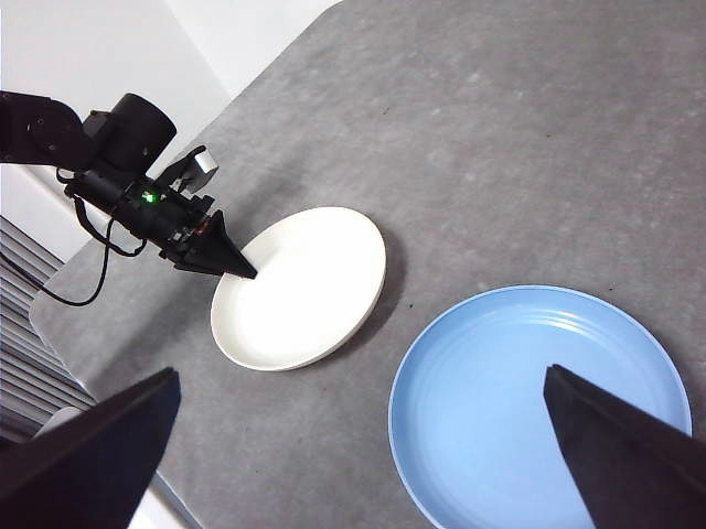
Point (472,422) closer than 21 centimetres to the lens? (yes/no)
no
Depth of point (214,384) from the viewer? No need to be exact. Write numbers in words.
fifty centimetres
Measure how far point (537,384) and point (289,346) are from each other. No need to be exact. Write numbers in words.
twenty-two centimetres
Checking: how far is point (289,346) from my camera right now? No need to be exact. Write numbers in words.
forty-seven centimetres
